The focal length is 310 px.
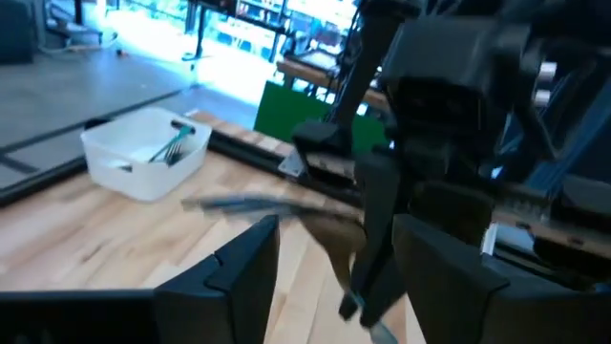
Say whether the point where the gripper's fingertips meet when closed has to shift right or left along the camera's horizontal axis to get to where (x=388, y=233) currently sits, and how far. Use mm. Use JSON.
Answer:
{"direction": "right", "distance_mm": 30}

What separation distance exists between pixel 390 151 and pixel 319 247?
39.3cm

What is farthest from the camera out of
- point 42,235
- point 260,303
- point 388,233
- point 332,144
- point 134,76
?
point 134,76

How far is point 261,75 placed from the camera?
402.9cm

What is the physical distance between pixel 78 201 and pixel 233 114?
112.24 inches

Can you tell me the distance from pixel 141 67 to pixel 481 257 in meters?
4.302

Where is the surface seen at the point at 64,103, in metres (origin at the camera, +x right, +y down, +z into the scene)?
(-1.926, -0.565, 2.414)

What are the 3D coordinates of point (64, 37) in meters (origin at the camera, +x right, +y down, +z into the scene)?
(-2.718, -1.531, 3.407)

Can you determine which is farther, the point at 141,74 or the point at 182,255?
the point at 141,74

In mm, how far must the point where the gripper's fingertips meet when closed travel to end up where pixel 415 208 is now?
67

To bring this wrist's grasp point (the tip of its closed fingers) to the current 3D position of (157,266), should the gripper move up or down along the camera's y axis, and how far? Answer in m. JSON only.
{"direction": "down", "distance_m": 0.103}

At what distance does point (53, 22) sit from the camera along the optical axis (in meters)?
3.453

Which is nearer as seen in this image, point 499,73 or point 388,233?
point 499,73

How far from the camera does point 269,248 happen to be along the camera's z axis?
0.286 feet

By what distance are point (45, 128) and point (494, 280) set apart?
270.7 cm

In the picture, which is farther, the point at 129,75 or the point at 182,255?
the point at 129,75

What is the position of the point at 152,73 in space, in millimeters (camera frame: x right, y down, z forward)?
(-1824, -1193, 3587)

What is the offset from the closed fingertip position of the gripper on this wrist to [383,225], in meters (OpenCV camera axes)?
(0.028, 0.007, 0.048)

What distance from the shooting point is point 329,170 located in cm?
22.0

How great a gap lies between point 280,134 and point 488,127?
1.860m

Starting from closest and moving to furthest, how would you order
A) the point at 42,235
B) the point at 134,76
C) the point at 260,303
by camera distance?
the point at 260,303 → the point at 42,235 → the point at 134,76

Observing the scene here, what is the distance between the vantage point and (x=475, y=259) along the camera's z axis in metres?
0.071

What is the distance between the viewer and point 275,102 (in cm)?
190.0

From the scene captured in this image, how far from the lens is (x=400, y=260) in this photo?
0.098m

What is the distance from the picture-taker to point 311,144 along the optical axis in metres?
0.201

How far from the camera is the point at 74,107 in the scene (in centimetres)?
240.5

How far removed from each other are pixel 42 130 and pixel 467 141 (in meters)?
2.633
